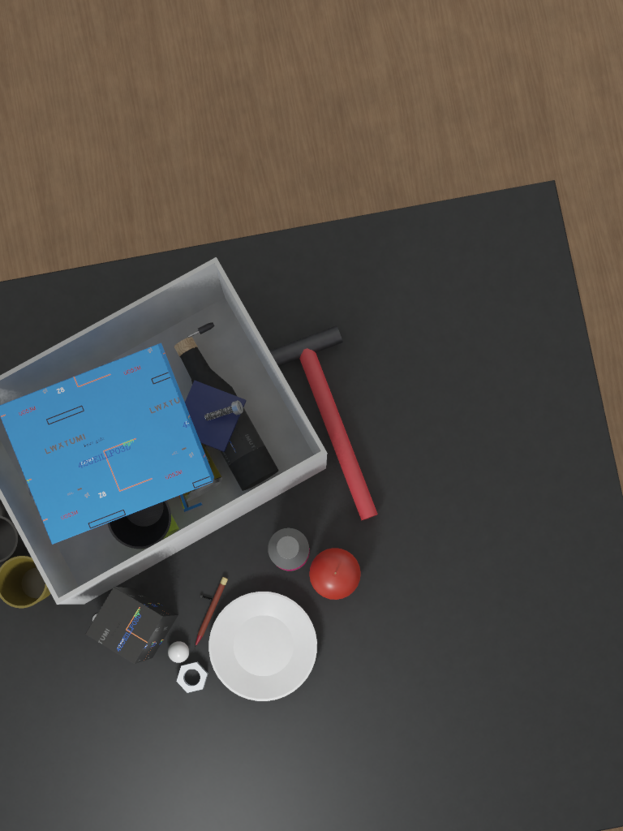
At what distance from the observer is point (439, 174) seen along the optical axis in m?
3.057

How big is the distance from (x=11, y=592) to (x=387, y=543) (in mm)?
537

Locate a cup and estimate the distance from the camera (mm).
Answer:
(22, 583), 2067 mm

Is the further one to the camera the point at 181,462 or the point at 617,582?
the point at 617,582

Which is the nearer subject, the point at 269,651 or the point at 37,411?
the point at 37,411

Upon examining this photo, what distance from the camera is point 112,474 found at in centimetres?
186.9

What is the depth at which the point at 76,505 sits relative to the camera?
6.138 ft

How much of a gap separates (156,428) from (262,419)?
0.265m

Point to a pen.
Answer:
(211, 609)

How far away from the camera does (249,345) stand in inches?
83.16

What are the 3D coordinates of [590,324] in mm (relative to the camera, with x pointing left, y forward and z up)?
(-587, 3014, 192)

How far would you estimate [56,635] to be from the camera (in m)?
2.061

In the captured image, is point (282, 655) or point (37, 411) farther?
point (282, 655)

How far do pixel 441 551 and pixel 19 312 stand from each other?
71.4 centimetres

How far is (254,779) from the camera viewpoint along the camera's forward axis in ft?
6.675

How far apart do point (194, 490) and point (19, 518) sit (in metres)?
0.257

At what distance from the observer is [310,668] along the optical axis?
203.2 cm

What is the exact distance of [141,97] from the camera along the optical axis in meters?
3.081

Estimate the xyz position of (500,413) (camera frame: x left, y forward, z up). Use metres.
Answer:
(-0.277, 2.101, 0.003)
